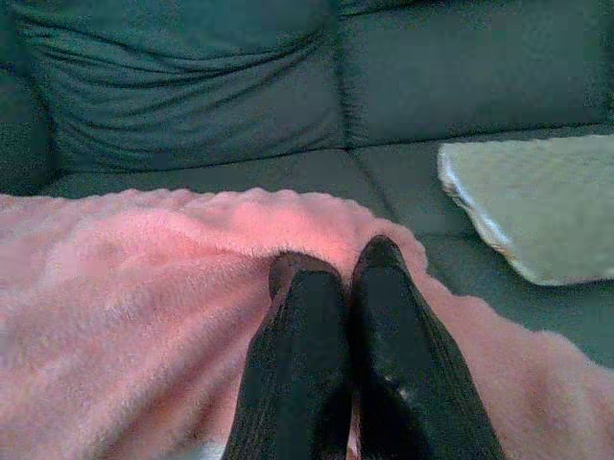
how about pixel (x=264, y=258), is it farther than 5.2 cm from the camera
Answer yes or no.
yes
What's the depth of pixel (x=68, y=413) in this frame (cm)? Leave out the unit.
7.8
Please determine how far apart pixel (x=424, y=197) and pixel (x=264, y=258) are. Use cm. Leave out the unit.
48.6
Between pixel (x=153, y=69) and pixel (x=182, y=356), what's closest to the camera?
pixel (x=182, y=356)
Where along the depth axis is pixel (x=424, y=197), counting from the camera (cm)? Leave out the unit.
54.9
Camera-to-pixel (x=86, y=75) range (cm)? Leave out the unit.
58.6
